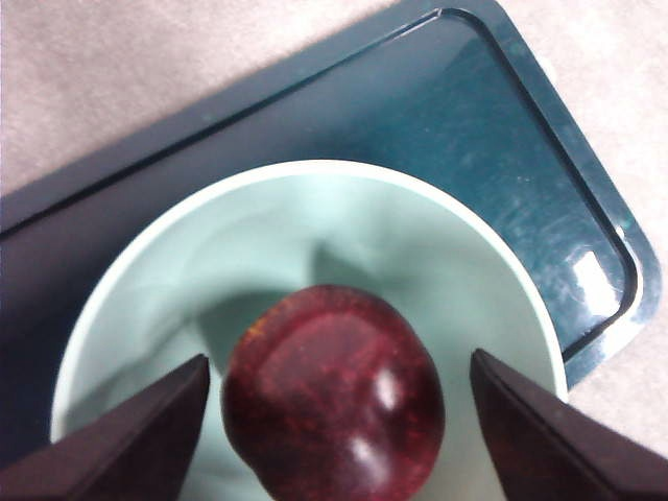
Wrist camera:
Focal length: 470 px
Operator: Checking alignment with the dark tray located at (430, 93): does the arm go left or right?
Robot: right
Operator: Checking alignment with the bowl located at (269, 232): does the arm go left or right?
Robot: left
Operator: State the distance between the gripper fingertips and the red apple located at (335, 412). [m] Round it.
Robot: approx. 0.02 metres
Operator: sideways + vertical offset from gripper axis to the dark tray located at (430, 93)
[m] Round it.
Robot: right: 0.03 metres, then up: 0.06 metres
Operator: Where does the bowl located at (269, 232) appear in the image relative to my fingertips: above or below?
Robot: above
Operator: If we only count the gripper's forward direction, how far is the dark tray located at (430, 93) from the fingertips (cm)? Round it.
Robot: approx. 10 centimetres
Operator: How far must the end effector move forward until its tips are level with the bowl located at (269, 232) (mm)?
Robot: approx. 28 millimetres
